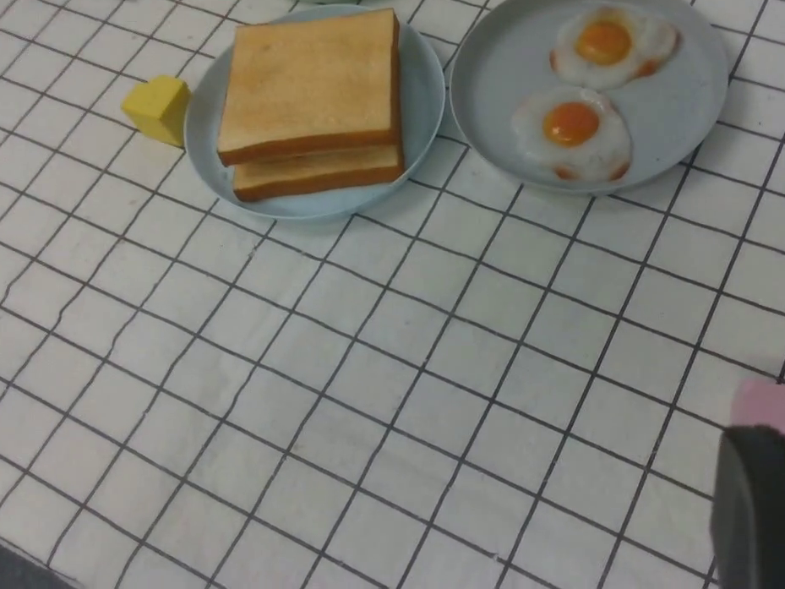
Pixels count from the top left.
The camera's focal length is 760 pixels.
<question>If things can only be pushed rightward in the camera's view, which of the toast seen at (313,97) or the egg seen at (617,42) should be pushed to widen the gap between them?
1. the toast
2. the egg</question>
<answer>2</answer>
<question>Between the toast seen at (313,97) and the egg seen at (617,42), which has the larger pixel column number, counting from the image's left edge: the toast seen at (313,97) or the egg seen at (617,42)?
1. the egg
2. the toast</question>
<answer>1</answer>
